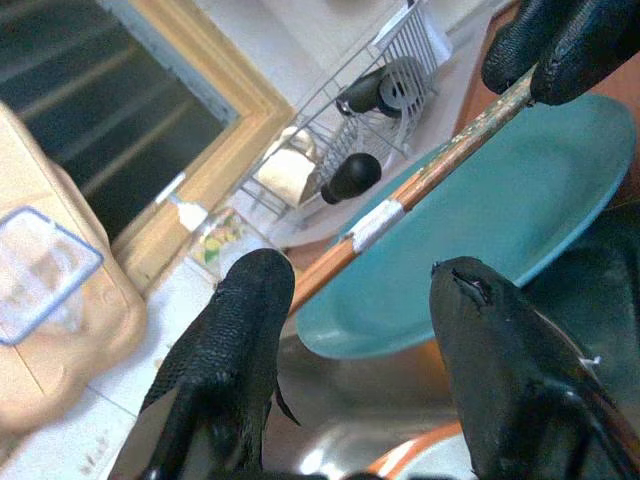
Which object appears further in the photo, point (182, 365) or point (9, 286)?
point (9, 286)

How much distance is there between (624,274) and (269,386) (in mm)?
183

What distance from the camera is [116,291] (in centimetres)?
47.0

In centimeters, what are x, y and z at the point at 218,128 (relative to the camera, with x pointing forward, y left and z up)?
(73.6, 19.3, 21.0)

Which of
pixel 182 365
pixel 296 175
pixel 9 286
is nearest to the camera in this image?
pixel 182 365

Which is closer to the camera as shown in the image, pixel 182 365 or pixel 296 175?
pixel 182 365

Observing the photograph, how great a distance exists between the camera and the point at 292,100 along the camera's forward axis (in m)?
0.771

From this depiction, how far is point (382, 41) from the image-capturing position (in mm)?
595

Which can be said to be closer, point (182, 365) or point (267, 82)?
point (182, 365)

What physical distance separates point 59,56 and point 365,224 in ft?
2.227

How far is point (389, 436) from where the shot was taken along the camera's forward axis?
408mm

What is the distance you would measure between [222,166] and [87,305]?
0.299 metres

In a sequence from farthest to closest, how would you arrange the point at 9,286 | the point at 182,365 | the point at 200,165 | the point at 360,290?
the point at 200,165, the point at 9,286, the point at 360,290, the point at 182,365

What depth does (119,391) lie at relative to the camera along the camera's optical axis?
45.2 centimetres

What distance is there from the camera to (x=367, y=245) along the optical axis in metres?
0.162

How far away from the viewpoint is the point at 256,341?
70 millimetres

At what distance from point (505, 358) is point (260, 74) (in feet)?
2.509

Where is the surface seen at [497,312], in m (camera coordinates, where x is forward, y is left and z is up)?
(0.072, -0.031, -0.013)

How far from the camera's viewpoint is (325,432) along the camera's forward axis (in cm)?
44.3

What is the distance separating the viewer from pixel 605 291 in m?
0.185

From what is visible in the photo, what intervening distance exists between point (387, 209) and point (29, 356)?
0.422m

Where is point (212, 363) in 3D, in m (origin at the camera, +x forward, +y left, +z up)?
(0.061, 0.017, -0.018)

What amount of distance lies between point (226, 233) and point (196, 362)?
0.402 meters
